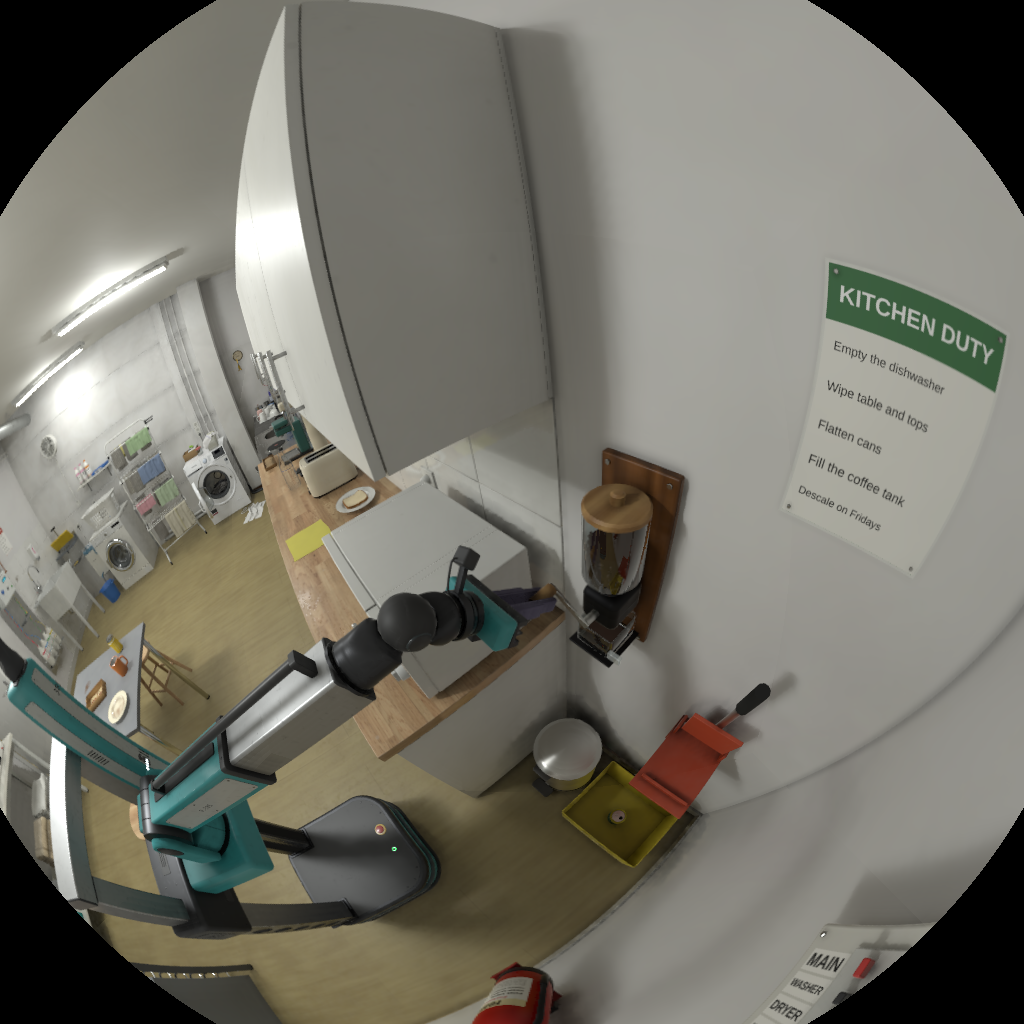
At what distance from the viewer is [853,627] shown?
0.316 meters

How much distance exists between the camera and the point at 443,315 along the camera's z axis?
1.286ft

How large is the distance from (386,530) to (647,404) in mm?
695

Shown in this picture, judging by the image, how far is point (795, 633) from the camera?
0.405 m

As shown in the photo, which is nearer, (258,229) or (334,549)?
(258,229)

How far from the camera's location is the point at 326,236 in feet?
0.840

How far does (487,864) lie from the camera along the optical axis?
0.954 m

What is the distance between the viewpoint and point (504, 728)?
1.029 m

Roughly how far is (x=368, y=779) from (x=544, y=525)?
1.557 meters

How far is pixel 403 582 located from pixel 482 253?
63.0cm

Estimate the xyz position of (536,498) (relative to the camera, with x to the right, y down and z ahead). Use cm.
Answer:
(5.3, -2.9, 77.1)

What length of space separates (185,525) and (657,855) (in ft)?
16.546

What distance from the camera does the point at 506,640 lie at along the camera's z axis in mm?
452

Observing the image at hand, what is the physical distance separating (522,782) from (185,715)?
2.359 m

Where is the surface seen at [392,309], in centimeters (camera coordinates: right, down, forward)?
(-13.7, -23.1, 34.7)

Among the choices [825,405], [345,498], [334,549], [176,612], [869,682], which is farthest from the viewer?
[176,612]

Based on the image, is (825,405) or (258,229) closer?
(825,405)

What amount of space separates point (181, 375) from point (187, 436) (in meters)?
0.800

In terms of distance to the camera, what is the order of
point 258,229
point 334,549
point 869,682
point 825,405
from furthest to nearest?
point 334,549
point 258,229
point 869,682
point 825,405

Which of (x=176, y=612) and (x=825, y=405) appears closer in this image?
(x=825, y=405)

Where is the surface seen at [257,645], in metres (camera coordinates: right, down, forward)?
(-1.817, 0.953, 1.968)

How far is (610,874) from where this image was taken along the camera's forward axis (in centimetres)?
85.4

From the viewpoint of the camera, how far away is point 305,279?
0.290 metres
